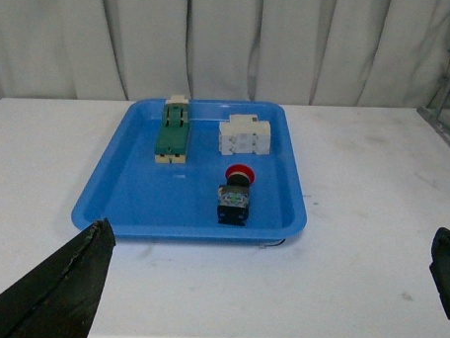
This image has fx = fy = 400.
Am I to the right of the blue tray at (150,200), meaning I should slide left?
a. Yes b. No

a

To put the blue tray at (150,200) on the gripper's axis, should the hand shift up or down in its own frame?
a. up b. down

b

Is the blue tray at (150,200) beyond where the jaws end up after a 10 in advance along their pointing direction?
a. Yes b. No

a

